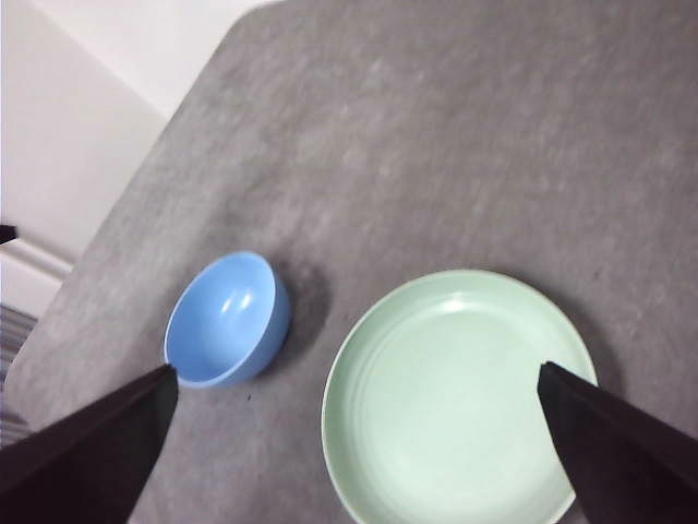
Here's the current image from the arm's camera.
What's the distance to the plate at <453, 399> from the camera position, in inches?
approx. 14.2 inches
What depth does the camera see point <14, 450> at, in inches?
approx. 3.2 inches
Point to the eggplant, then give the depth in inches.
eggplant not visible
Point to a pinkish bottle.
no pinkish bottle visible
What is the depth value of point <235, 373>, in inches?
approx. 16.5 inches
